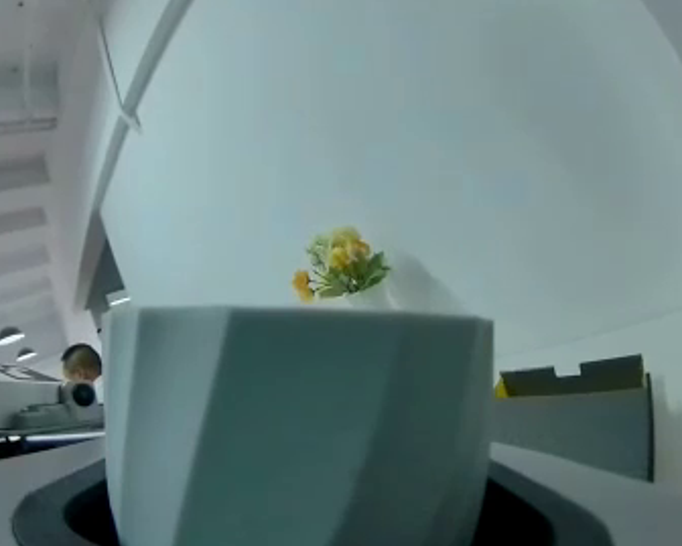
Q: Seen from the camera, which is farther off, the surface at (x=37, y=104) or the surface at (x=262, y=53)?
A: the surface at (x=37, y=104)
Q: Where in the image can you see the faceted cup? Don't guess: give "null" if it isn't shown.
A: (x=297, y=506)
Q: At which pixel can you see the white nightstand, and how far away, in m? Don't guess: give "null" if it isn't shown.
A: null
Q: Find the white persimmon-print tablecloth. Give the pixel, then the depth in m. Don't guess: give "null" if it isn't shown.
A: null
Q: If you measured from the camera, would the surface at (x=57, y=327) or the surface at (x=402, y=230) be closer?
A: the surface at (x=402, y=230)
